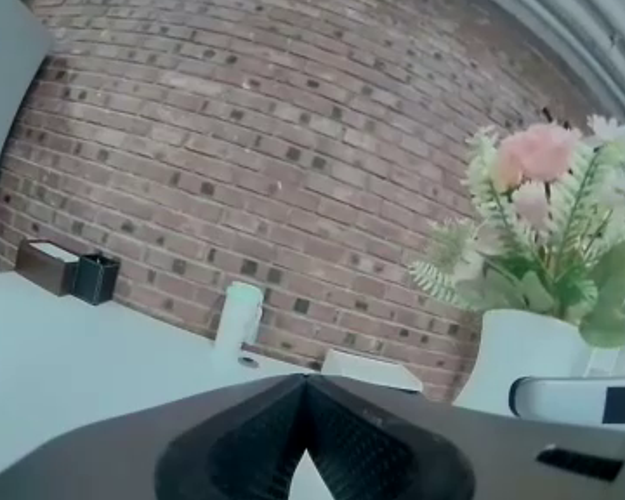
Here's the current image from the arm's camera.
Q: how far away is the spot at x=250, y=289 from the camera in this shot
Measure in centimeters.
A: 64 cm
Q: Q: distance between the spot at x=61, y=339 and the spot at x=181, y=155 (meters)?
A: 0.56 m
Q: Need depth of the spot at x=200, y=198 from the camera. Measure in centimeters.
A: 69 cm
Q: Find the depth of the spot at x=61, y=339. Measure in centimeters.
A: 38 cm
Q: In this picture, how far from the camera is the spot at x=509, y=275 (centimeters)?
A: 14 cm
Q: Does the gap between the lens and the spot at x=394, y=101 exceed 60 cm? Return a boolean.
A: True
